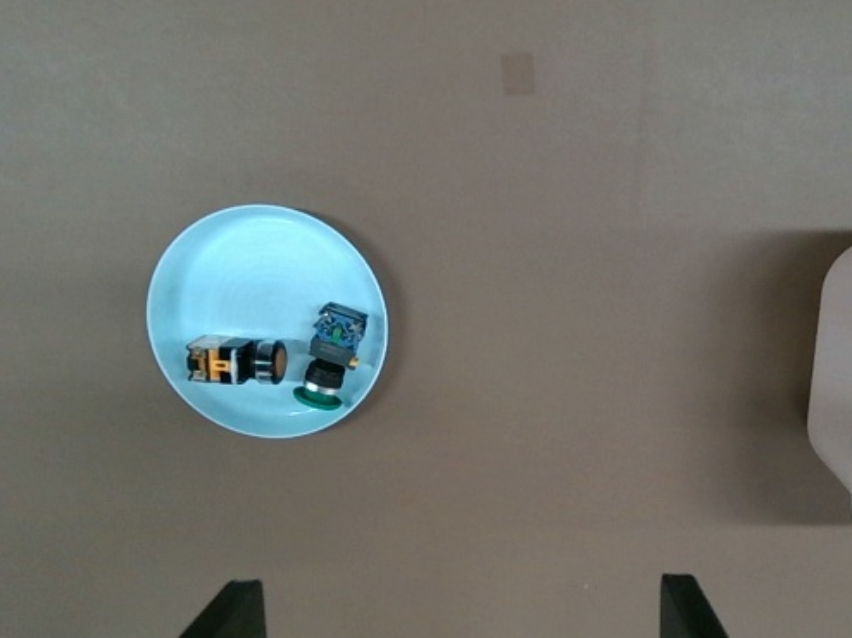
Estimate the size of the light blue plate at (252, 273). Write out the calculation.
Actual size ≈ 18.4 cm
Edges: (147, 321), (387, 321)
Size in the image = 387 - 147 = 240 px
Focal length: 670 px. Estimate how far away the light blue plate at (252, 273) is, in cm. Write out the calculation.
Depth = focal length · actual size / size in the image = 670 · 18.4 / 240 = 51.4 cm
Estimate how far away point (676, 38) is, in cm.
48.8
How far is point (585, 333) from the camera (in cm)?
53.9
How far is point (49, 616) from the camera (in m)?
0.59
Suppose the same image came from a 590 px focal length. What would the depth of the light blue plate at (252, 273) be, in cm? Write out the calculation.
Depth = focal length · actual size / size in the image = 590 · 18.4 / 240 = 45.2 cm
